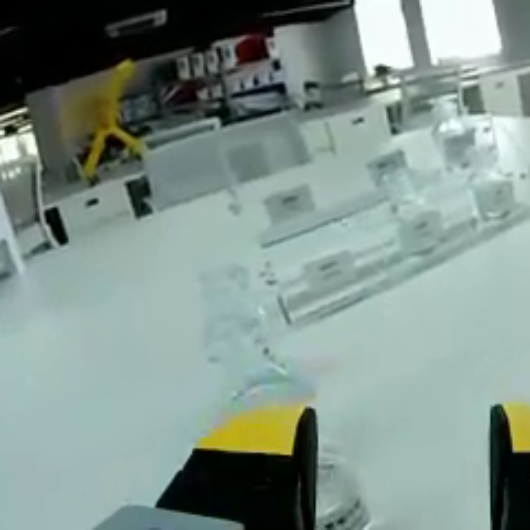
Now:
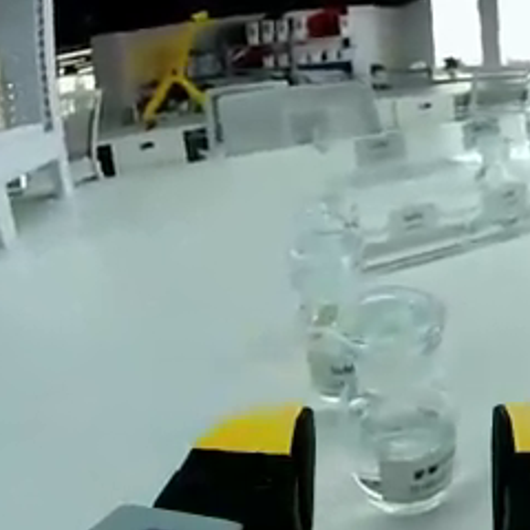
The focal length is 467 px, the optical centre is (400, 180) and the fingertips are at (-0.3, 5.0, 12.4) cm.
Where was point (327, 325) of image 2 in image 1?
[259, 384]
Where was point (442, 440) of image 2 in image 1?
[344, 496]
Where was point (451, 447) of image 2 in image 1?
[355, 500]
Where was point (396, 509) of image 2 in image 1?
out of view
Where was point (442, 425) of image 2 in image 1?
[342, 482]
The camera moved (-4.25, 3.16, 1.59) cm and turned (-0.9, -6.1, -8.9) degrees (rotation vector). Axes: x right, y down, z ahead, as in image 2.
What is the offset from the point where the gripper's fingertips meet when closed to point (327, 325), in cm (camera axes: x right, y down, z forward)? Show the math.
Same point in image 1: (259, 384)
Lens distortion: too large to triangulate
Estimated depth ≈ 22.7 cm
Right of the camera ≈ -3.7 cm
Down from the camera ≈ 7.4 cm
Offset = (right, down, depth) − fingertips = (-3.7, 7.4, 22.7) − (-0.3, 5.0, 12.4) = (-3.4, 2.4, 10.3) cm
Between the fingers? no
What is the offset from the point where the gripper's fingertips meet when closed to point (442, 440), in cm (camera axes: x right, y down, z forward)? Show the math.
Same point in image 1: (344, 496)
Lens distortion: too large to triangulate
Estimated depth ≈ 15.7 cm
Right of the camera ≈ 1.6 cm
Down from the camera ≈ 9.9 cm
Offset = (right, down, depth) − fingertips = (1.6, 9.9, 15.7) − (-0.3, 5.0, 12.4) = (1.9, 4.9, 3.3) cm
Between the fingers? no
